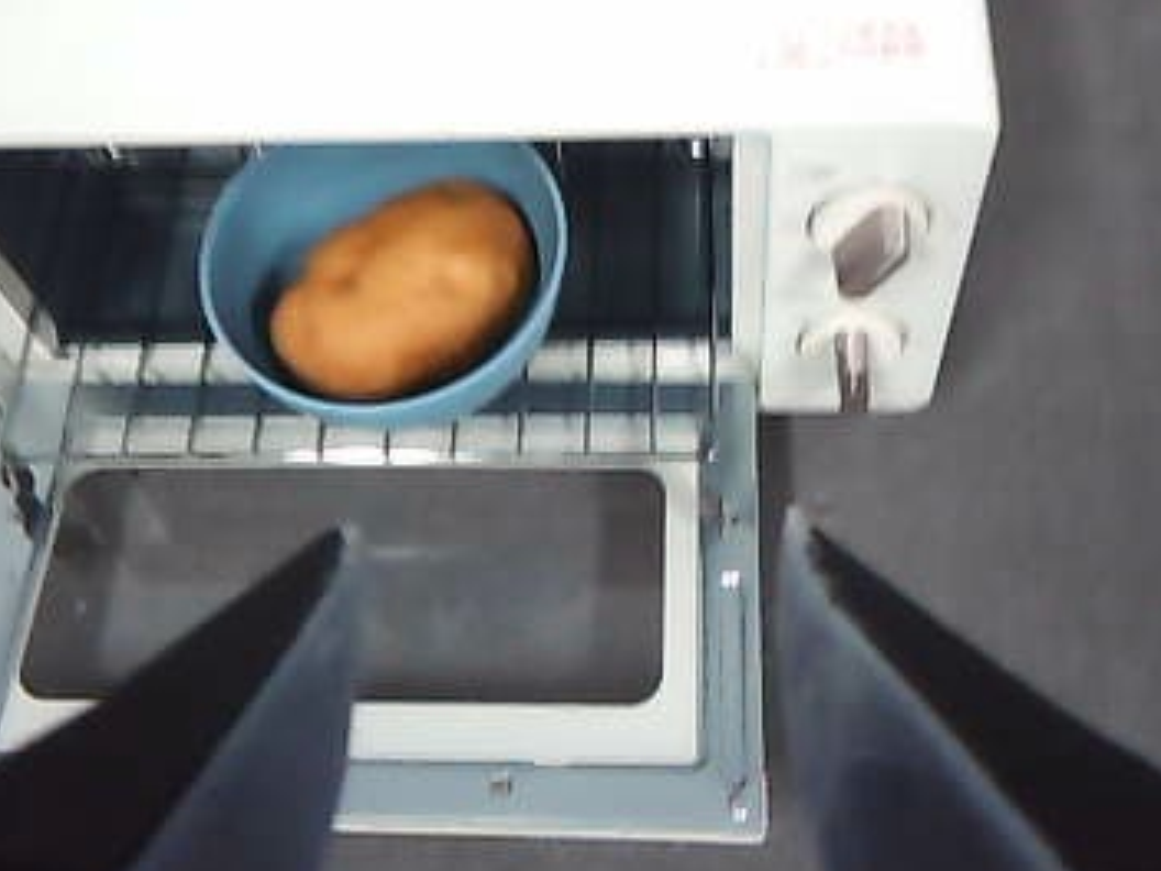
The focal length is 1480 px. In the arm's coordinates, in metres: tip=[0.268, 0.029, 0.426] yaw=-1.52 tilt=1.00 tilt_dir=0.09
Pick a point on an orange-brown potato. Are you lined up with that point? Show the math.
Orange-brown potato: at (400, 285)
Going straight down, the gripper lands: below the image
Gap right in the image ~ -0.071 m
Gap up in the image ~ 0.220 m
Image right, in the arm's axes = (cos(yaw), sin(yaw)) = (cos(-1.52), sin(-1.52)) = (0.051, -0.999)
Image up, in the arm's axes = (-sin(yaw), cos(yaw)) = (0.999, 0.051)
Move = gap right * image right + gap up * image up = -0.071 * (0.051, -0.999) + 0.220 * (0.999, 0.051) = (0.216, 0.082) m
New position = tip + move = (0.268, 0.029) + (0.216, 0.082) = (0.484, 0.111) m
Length of the move = sqrt(0.216**2 + 0.082**2) = 0.231 m
Lined up (within 0.02 m)? 0.231 >= 0.02, so no
